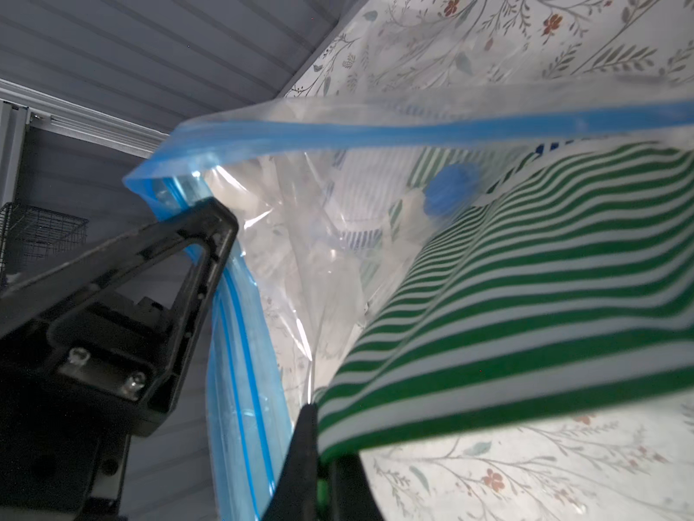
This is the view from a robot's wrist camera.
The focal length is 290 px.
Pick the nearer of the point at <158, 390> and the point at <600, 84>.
It's the point at <158, 390>.

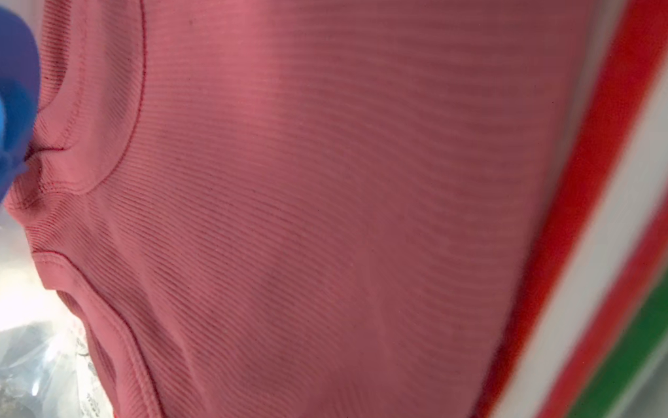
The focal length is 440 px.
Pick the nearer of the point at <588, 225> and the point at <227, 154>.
It's the point at <588, 225>.

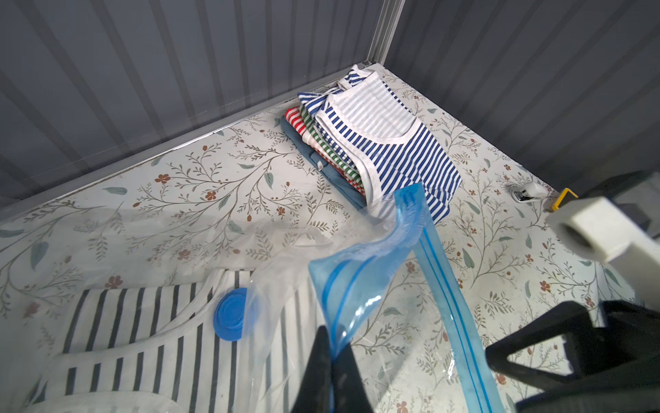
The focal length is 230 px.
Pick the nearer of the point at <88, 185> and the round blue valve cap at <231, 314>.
It's the round blue valve cap at <231, 314>.

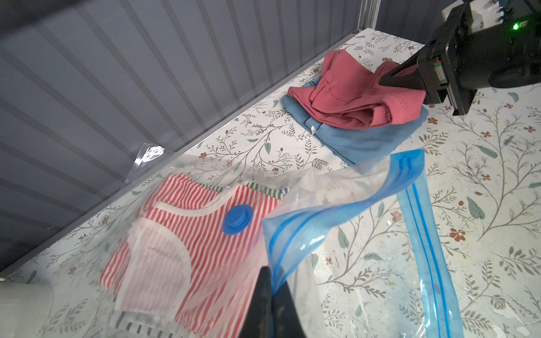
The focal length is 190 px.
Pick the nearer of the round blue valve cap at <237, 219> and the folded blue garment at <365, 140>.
It's the round blue valve cap.

